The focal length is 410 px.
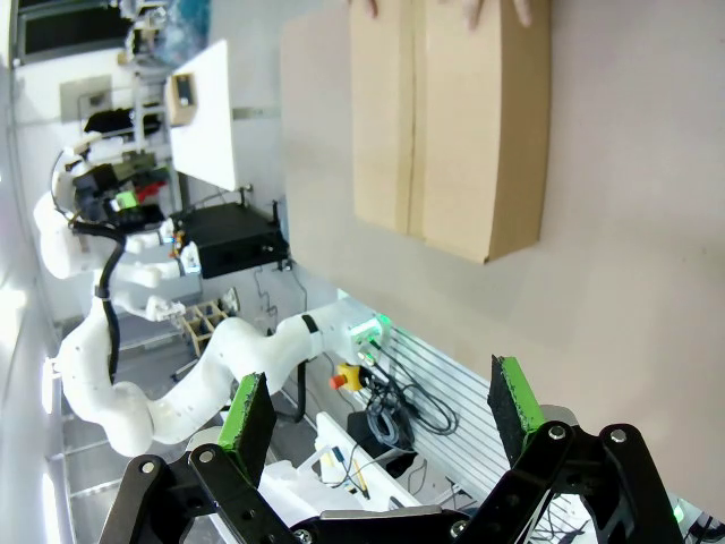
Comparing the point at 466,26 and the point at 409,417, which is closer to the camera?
the point at 466,26

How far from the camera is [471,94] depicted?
38.0cm

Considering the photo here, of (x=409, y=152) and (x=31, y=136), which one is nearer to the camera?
(x=409, y=152)

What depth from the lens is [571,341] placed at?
47.4 cm

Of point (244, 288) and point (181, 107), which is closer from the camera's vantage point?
point (181, 107)

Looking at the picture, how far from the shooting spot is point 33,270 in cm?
441.1

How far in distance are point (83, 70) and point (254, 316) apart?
457.7 centimetres

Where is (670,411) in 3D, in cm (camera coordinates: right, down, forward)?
(35.6, 15.2, 36.9)

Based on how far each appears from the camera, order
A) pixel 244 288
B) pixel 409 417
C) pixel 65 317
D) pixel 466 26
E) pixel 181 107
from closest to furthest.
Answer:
pixel 466 26
pixel 409 417
pixel 181 107
pixel 244 288
pixel 65 317

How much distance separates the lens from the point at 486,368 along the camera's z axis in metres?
0.61

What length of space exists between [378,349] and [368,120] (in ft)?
2.17

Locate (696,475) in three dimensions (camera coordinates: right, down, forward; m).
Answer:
(0.402, 0.235, 0.339)

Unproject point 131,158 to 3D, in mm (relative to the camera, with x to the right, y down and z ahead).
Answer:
(-3531, -1872, 5434)

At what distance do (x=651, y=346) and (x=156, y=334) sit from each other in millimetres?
6323

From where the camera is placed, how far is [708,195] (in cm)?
29.2

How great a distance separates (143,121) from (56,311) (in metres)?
3.15

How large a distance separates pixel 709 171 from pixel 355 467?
1.16 meters

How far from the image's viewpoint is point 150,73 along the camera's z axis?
4579 mm

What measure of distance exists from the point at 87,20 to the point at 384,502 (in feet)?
22.60

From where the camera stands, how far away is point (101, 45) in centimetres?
454.3

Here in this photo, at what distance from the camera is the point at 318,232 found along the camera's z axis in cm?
92.8

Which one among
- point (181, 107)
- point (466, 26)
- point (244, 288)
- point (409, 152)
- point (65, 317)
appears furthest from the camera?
point (65, 317)

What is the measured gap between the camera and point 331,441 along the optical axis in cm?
125.0
